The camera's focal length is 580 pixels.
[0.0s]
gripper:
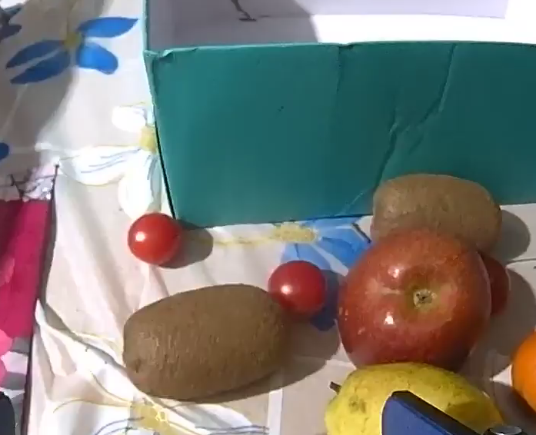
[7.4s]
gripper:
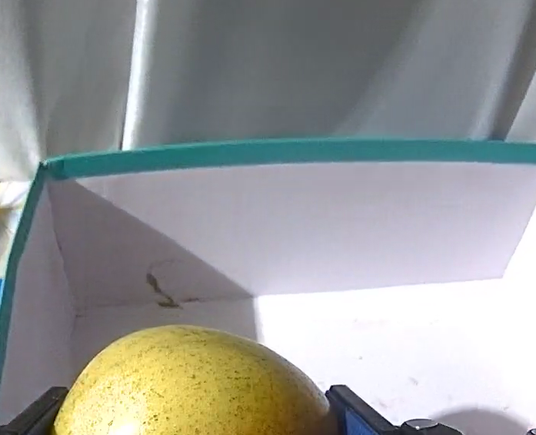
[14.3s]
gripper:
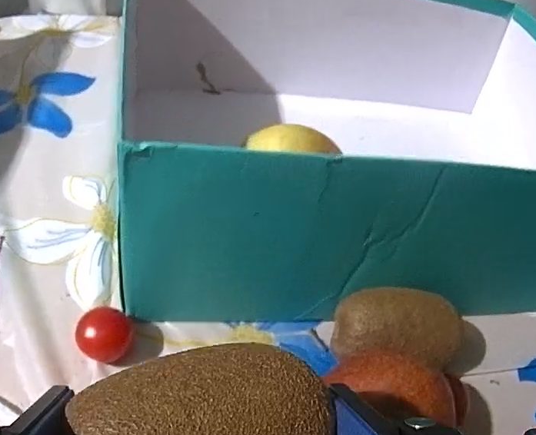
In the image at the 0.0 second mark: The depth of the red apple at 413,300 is 8.7 inches.
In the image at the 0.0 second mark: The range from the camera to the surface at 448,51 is 8.9 inches.
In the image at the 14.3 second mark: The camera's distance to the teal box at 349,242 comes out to 9.8 inches.
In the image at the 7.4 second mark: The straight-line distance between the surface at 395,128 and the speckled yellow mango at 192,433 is 16.2 inches.
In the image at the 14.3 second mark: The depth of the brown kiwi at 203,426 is 4.5 inches.
